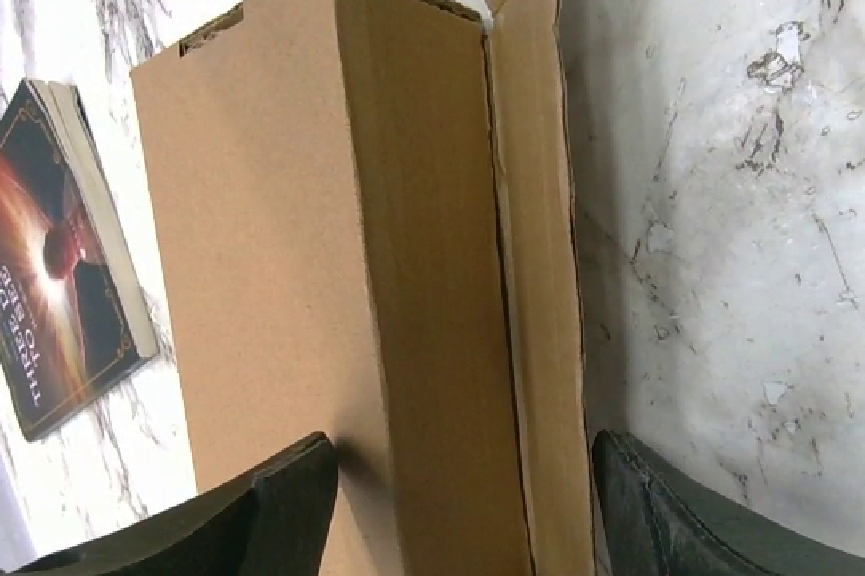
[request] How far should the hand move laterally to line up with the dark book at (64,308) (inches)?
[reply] 9.1 inches left
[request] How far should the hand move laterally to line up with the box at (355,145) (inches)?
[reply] 0.9 inches left
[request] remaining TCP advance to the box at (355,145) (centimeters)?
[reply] 3.8 centimeters
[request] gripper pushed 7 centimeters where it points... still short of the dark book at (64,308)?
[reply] Yes
